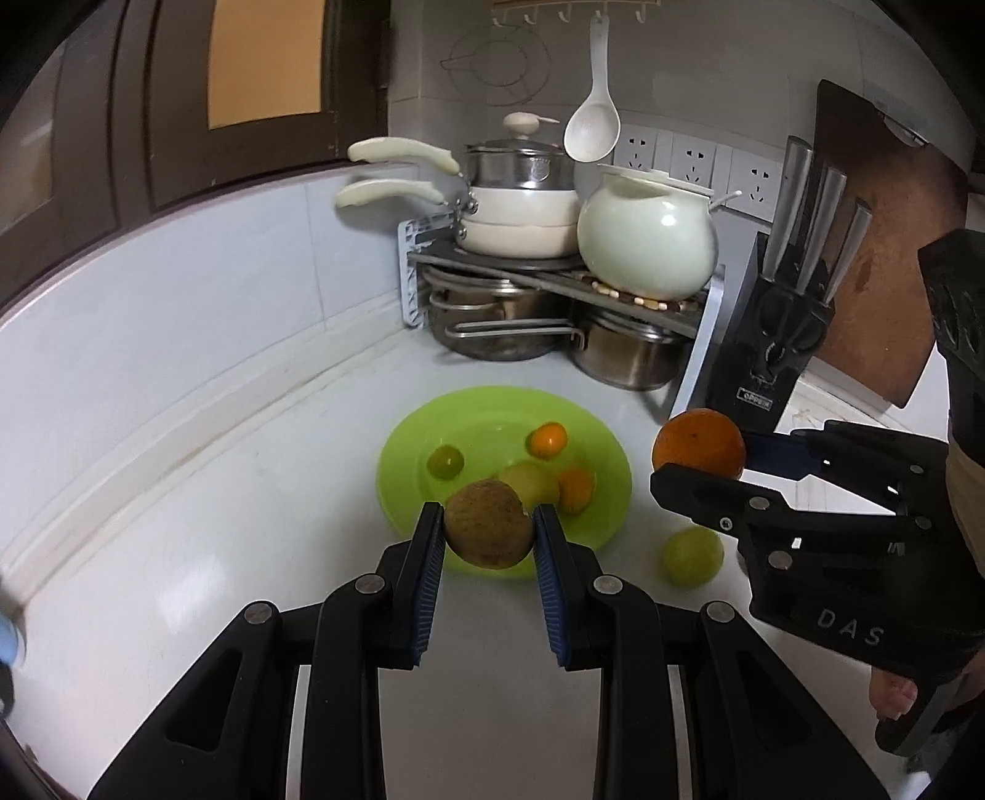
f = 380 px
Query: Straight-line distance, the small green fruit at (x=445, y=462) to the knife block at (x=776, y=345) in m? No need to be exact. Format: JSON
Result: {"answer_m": 0.34}
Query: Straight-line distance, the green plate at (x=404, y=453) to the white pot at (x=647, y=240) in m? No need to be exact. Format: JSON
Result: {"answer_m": 0.30}
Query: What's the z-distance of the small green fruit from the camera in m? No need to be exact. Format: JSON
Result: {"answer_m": 0.32}
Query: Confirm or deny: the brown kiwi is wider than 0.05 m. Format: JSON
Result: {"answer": false}
